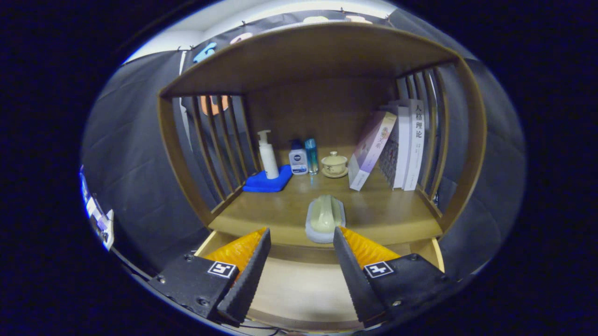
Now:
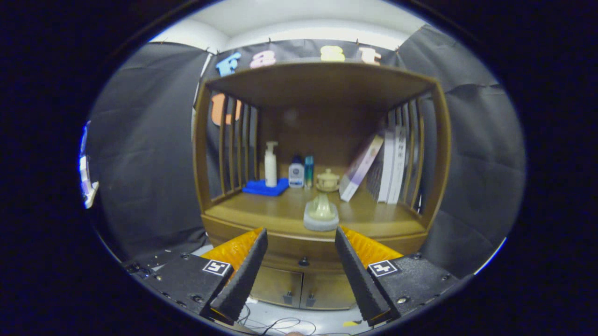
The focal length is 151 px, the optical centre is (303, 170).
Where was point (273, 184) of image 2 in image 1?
[274, 176]
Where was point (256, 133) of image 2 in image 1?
[245, 123]
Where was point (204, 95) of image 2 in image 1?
[167, 105]
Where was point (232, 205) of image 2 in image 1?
[235, 211]
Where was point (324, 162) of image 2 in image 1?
[328, 142]
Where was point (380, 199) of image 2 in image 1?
[396, 185]
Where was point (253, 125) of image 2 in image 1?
[240, 114]
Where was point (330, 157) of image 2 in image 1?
[333, 136]
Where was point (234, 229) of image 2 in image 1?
hidden
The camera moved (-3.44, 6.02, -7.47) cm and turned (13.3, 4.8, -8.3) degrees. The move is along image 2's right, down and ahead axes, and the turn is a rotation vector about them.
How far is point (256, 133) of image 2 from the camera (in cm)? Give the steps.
In image 1: (245, 123)
Lens distortion: too large to triangulate
Depth ~ 58.8 cm
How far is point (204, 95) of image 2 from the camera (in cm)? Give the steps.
In image 1: (167, 105)
Lens distortion: too large to triangulate
Depth ~ 27.2 cm
